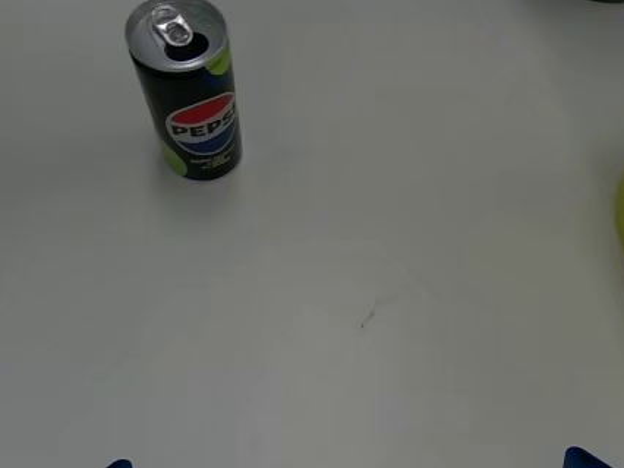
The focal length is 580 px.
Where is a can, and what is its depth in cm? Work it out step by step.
Location: (189, 88)
Opposite edges: (146, 101), (234, 72)
Size in the image = √((234 − 146)² + (101 − 72)²) = 93 px
Actual size ≈ 5.0 cm
Distance = focal length × actual size ÷ size in the image = 580 × 5.0 ÷ 93 = 31.2 cm
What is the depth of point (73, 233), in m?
0.35
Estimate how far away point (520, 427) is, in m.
0.34
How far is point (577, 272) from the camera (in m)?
0.38
